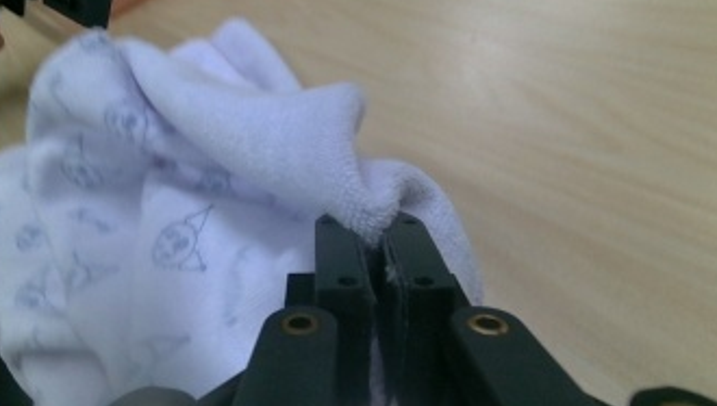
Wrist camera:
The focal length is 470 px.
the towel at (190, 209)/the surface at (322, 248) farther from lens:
towel at (190, 209)
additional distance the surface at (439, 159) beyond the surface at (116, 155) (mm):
44
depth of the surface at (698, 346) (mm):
154
